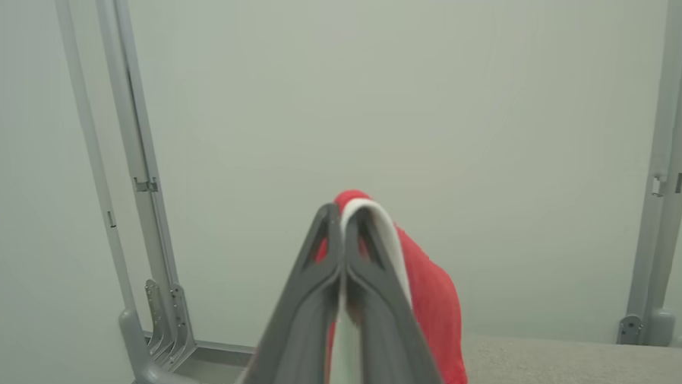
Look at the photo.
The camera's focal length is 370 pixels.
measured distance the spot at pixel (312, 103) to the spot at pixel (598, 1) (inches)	19.1
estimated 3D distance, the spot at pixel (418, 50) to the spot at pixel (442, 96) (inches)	3.5
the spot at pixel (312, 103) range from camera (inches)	27.6
